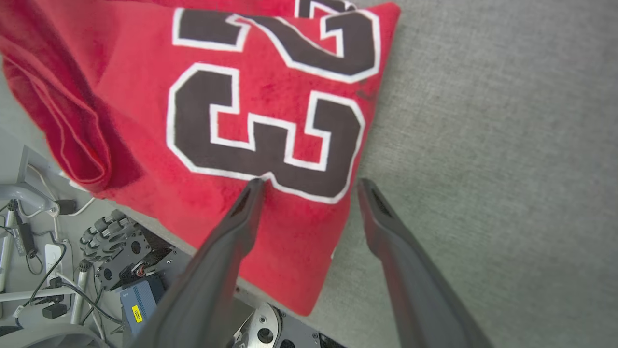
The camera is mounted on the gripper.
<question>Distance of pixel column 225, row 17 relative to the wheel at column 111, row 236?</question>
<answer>495mm</answer>
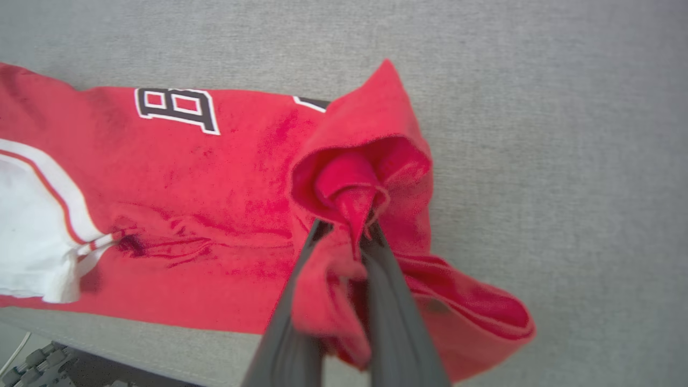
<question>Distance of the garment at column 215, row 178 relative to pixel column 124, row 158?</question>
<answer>68mm</answer>
